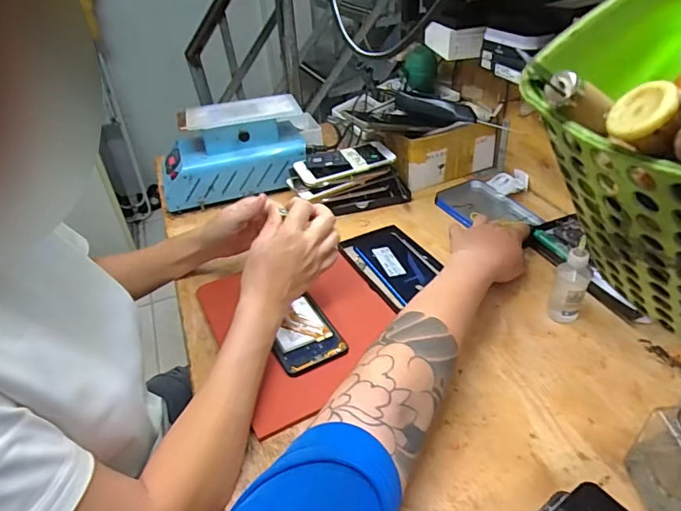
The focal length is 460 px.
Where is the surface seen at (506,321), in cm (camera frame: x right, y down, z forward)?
(19.3, 7.7, 53.6)

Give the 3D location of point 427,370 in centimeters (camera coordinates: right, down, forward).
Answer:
(6.7, 8.8, 35.3)

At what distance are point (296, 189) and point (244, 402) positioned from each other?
36.6 cm

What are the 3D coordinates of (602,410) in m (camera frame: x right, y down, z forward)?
(0.250, 0.148, 0.438)

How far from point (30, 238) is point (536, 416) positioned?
92.5cm

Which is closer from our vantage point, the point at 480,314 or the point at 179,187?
the point at 480,314

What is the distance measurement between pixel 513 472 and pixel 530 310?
208 mm

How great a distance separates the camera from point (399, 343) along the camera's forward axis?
14.28 inches

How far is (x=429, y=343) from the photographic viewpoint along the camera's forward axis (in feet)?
1.224

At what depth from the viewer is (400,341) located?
36.5 centimetres

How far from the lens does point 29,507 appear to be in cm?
26.5

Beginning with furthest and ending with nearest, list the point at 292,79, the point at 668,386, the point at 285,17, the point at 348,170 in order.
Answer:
the point at 292,79, the point at 285,17, the point at 348,170, the point at 668,386

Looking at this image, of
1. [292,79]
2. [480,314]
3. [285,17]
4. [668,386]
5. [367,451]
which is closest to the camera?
[367,451]

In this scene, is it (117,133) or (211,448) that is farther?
(117,133)

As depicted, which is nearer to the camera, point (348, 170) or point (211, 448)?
point (211, 448)

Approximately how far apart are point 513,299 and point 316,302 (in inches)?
9.48

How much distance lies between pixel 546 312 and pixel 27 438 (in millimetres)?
508

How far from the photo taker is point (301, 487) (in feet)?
0.826

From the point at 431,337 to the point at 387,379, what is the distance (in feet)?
0.231

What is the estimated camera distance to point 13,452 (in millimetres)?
267

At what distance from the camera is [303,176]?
69.8 centimetres

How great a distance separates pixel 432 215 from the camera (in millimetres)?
708

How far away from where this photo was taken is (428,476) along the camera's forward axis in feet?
1.311
